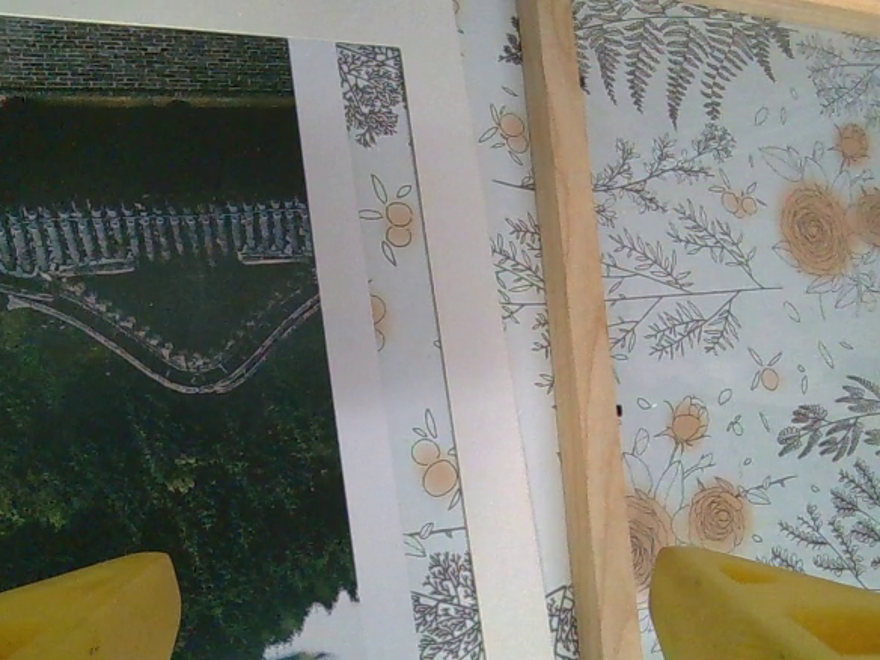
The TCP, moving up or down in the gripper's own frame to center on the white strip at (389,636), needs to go 3 in down.
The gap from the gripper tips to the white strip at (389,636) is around 4 in.
